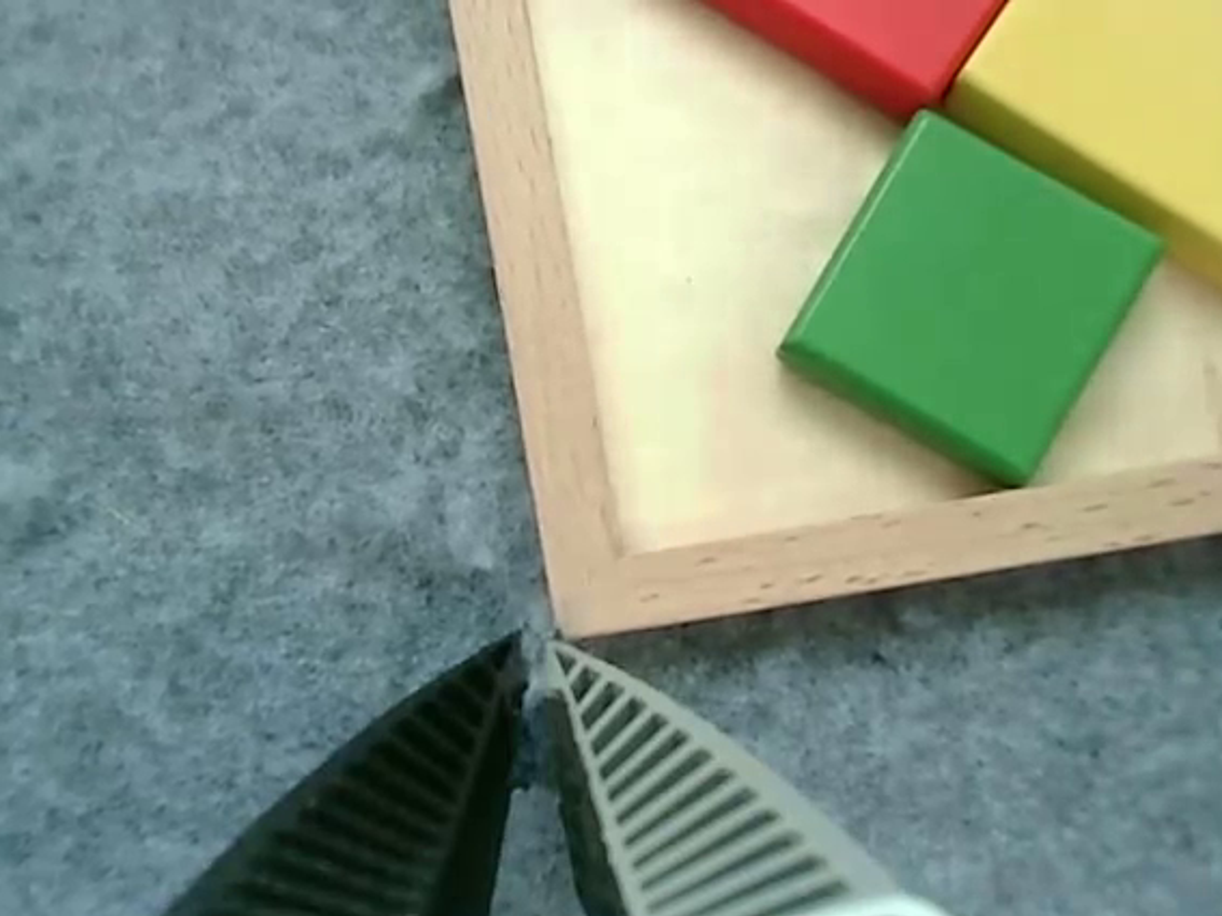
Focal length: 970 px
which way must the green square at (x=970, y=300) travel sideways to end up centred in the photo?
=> left
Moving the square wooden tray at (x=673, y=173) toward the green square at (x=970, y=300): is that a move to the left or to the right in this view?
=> right
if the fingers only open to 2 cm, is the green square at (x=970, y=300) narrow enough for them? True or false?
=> False.
